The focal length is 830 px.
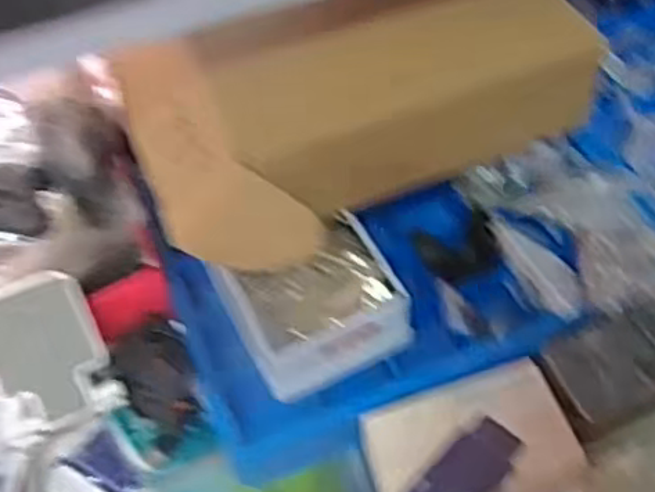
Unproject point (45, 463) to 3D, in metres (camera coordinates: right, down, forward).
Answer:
(-0.181, 0.140, 0.554)

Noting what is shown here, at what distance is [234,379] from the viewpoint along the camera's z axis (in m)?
0.551

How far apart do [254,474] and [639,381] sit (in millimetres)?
255

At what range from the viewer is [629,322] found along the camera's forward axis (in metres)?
0.538

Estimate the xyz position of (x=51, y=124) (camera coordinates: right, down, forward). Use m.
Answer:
(-0.196, -0.088, 0.605)

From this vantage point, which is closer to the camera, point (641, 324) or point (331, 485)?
point (641, 324)

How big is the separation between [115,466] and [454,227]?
12.01 inches

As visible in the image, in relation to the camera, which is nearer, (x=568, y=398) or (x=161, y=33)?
(x=161, y=33)

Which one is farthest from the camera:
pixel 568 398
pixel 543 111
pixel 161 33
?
pixel 543 111

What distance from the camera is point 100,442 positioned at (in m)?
0.559

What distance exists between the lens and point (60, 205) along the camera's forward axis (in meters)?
0.592

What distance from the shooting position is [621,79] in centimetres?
69.4

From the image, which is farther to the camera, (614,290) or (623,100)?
(623,100)

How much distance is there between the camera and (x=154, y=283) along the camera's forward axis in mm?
562

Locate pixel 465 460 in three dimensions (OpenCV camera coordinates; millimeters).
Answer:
(85, 130, 502)

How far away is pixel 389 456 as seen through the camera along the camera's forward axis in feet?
1.711

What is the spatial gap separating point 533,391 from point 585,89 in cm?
21.7

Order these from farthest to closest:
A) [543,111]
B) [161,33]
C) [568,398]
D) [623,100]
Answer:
1. [623,100]
2. [543,111]
3. [568,398]
4. [161,33]

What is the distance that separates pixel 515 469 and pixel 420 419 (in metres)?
0.067

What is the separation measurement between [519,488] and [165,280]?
10.45 inches

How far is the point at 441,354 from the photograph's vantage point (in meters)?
0.561

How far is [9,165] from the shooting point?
0.639 metres

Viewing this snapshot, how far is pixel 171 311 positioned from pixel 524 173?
0.285 metres
